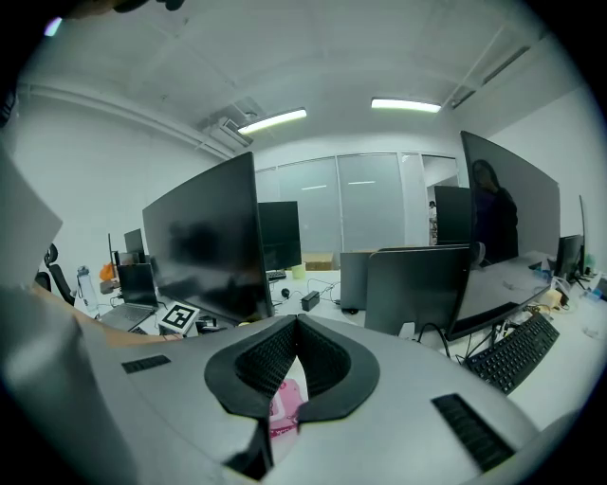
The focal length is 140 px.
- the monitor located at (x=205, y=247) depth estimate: 0.28 metres
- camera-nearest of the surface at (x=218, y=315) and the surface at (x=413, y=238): The surface at (x=218, y=315)
